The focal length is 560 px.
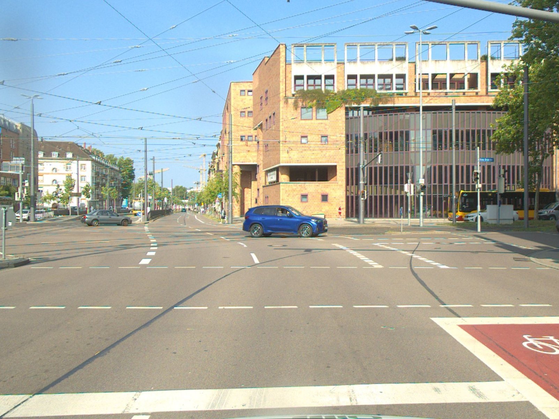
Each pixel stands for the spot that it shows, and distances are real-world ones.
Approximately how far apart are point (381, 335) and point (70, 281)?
24.3 feet

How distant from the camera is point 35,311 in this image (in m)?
8.23

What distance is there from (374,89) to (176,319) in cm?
6275

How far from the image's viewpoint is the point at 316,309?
847cm

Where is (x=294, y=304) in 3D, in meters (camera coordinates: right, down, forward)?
(0.24, 1.44, 9.03)

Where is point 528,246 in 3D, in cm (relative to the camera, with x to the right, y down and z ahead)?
(1016, 143, 2258)

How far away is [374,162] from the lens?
214 ft

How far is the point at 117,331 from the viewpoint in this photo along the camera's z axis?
276 inches

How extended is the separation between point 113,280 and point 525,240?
19.7m

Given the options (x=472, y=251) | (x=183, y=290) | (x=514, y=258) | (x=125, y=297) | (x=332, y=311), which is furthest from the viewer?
(x=472, y=251)

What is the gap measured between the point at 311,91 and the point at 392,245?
4654cm

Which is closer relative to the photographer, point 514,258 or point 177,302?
point 177,302

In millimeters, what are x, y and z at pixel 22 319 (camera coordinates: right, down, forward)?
(-3451, 1409, 7785)

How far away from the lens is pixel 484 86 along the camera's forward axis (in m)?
66.2

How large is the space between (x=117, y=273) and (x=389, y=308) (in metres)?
7.09

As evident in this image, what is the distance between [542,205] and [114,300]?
50332mm

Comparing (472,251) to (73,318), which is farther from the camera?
(472,251)

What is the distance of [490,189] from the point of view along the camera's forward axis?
5160cm

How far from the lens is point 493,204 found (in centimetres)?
4312

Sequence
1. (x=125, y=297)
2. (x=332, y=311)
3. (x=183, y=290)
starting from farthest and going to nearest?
(x=183, y=290) > (x=125, y=297) > (x=332, y=311)

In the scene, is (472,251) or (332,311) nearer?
(332,311)

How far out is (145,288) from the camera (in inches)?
423

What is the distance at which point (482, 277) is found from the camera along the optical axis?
41.7 feet
